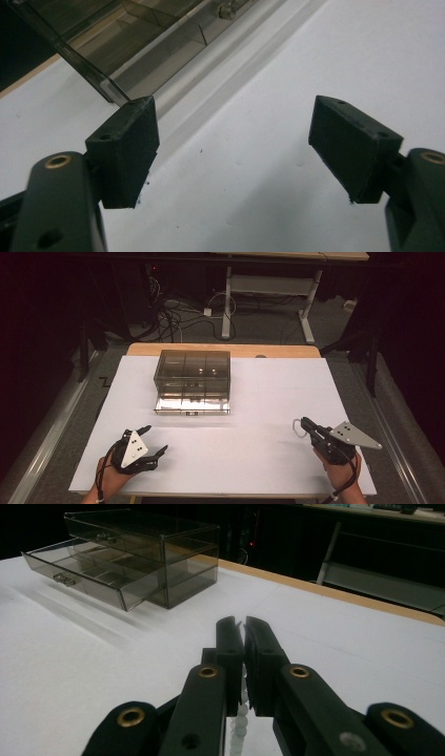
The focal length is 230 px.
**How far into the scene is the box near (142, 539), counting from the camera?
1: 15.9 centimeters 2: 31.0 centimeters**
2

**how far away is point (21, 599) from the camera in this shot
1: 34.5 centimeters 2: 19.9 centimeters**
1

**which is nearer, point (423, 730) or point (56, 636)
1: point (56, 636) 2: point (423, 730)**
2

**What is the depth value of point (142, 676)?
1: 51.2 centimeters 2: 23.5 centimeters**
2

**Along the viewing direction, how far away is point (74, 568)?
1: 41.5 centimeters 2: 18.9 centimeters**
1

**How far does point (296, 652) lie from the point of view of this shot?
1: 28.2 centimeters 2: 42.0 centimeters**
1

